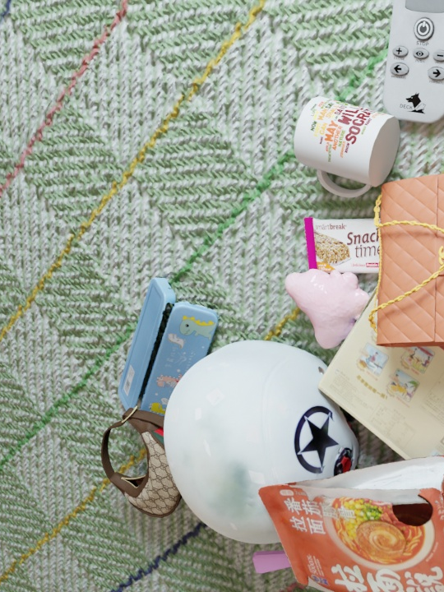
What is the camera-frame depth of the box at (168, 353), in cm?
102.0
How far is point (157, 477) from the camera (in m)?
1.016
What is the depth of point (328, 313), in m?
0.851
